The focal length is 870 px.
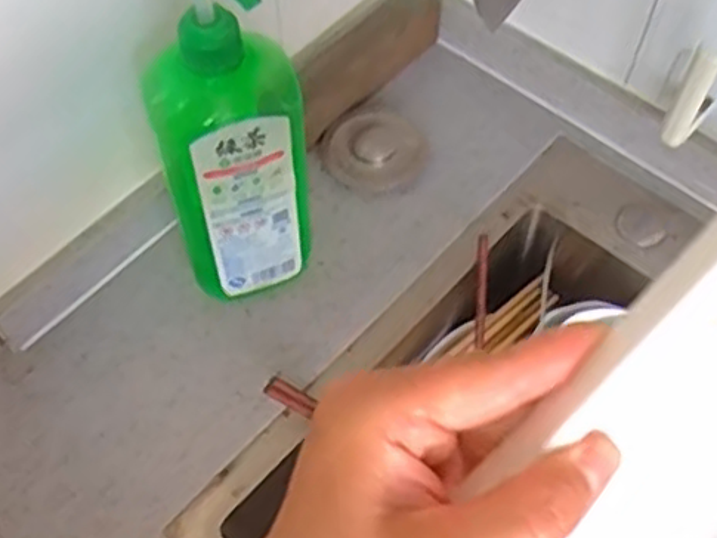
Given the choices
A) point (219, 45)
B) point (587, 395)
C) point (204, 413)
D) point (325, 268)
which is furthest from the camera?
point (325, 268)

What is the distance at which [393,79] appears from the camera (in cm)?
76.1

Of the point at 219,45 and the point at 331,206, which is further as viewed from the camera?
the point at 331,206

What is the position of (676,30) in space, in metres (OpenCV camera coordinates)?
(0.229, -0.172, 0.636)

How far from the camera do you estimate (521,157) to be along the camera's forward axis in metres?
0.721

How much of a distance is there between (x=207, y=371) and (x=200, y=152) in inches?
7.14

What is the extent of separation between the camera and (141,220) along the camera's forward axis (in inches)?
25.32

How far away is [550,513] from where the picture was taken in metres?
0.242

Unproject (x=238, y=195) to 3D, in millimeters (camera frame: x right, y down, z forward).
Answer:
(-75, -46, 541)

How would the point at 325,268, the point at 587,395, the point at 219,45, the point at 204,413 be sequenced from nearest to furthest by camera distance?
the point at 587,395
the point at 219,45
the point at 204,413
the point at 325,268

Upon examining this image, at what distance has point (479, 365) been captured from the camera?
0.258 metres

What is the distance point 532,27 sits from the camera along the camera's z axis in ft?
2.338

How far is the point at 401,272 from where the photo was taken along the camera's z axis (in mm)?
661

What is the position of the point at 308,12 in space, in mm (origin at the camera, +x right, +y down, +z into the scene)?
(-41, -210, 710)

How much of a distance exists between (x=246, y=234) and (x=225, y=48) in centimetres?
14.2

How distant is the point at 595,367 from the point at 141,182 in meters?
0.448

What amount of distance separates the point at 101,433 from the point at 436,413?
39.0 cm

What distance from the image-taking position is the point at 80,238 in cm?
61.8

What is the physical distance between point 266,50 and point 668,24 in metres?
0.309

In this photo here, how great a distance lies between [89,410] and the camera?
59.2cm

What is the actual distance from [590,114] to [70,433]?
47.2cm

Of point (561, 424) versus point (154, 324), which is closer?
point (561, 424)
